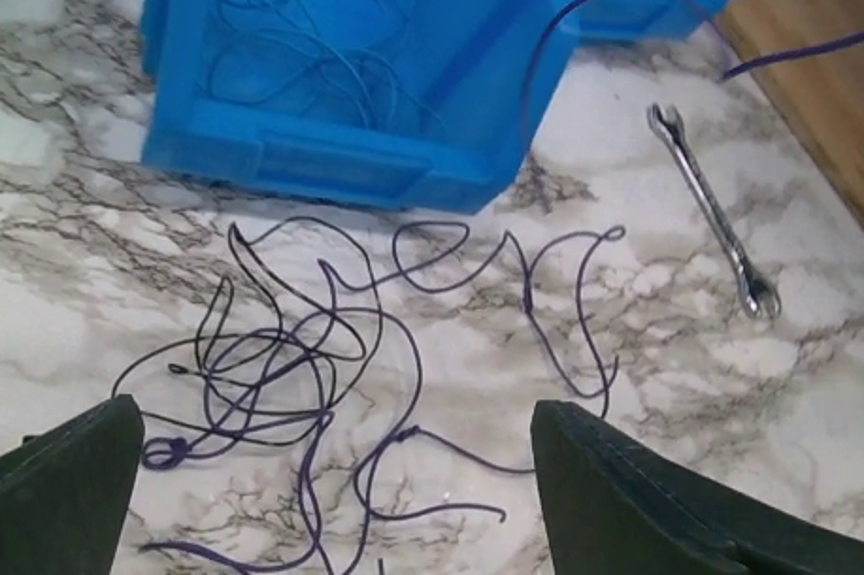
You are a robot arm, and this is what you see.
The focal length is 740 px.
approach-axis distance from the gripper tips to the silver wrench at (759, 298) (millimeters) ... 220
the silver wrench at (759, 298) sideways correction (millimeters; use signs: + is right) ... 242
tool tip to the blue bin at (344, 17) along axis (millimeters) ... 282
